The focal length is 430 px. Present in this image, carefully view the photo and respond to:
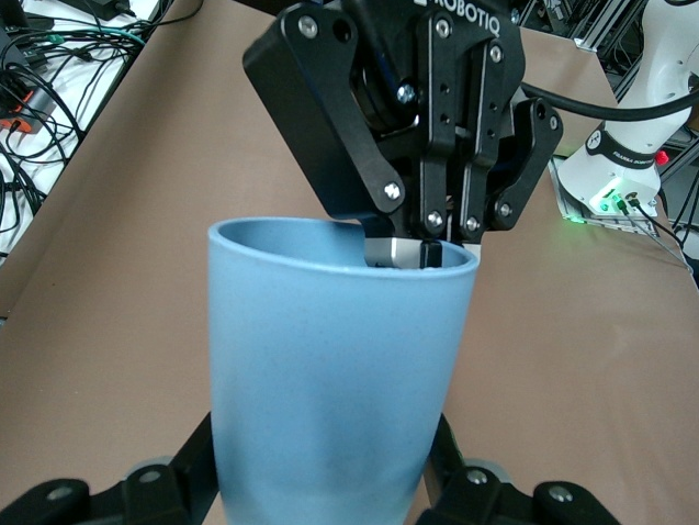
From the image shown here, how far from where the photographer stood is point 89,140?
74.3 cm

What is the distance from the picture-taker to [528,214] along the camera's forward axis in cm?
83.9

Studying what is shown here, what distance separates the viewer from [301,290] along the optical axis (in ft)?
0.304

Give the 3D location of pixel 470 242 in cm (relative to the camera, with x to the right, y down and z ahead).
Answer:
(4.1, -0.7, 14.5)

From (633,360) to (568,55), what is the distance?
0.962 metres

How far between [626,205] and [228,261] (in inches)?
37.92

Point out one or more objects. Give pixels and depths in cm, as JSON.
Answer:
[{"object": "cup", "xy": [334, 372], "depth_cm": 9.9}]

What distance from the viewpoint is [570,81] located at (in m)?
1.157

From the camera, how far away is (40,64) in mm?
800

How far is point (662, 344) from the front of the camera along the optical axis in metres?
0.723

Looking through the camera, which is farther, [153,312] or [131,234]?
[131,234]

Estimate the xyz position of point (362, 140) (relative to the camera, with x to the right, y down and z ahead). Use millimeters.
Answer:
(4, -37, 128)

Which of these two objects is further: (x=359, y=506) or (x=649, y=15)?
(x=649, y=15)

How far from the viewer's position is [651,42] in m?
0.688

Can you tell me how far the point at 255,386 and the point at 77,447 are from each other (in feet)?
1.703

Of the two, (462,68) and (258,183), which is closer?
(462,68)

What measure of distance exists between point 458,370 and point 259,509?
55.4 cm

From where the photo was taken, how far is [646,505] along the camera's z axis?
56.7 centimetres
